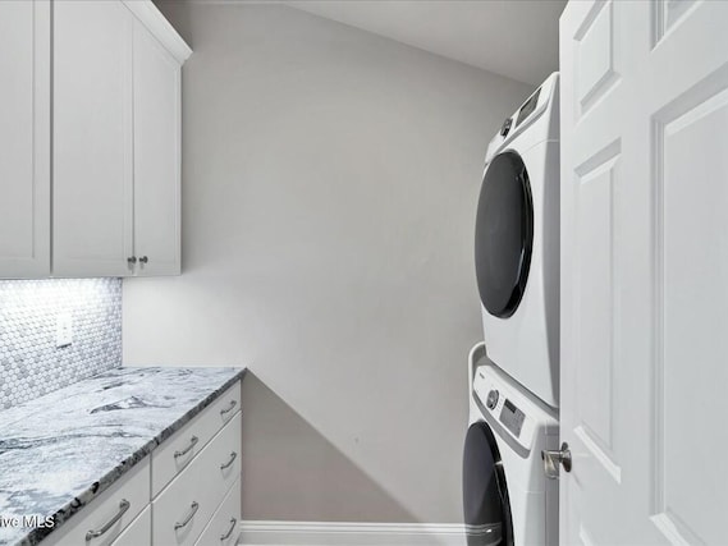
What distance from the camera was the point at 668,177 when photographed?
690 mm

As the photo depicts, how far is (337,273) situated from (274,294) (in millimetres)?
324

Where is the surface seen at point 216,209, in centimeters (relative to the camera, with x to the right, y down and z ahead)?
(-72, -31, 237)

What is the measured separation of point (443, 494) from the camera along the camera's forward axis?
2.37 metres

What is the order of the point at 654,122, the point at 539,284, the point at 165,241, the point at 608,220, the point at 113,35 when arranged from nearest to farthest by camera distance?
the point at 654,122
the point at 608,220
the point at 539,284
the point at 113,35
the point at 165,241

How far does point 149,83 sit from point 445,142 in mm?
1339

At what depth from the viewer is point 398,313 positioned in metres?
2.37

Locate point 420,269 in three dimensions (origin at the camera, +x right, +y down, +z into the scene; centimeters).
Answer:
(27, -2, 237)

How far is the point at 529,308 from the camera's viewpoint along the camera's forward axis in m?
1.32

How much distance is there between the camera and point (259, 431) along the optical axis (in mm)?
2395

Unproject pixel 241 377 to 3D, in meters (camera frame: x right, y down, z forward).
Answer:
(-0.59, 0.50, 2.31)

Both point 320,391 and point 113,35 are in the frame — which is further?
point 320,391

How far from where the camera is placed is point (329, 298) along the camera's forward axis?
237 centimetres

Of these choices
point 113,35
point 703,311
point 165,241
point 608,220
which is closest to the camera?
point 703,311

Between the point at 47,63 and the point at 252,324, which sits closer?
the point at 47,63

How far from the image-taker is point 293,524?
93.7 inches

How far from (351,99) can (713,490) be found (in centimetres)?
214

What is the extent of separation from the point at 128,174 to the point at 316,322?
1060mm

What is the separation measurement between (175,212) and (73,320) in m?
0.65

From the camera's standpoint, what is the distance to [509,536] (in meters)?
1.32

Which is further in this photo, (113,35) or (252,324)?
(252,324)

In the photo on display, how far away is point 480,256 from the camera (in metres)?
1.77

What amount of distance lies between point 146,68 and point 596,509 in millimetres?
2097
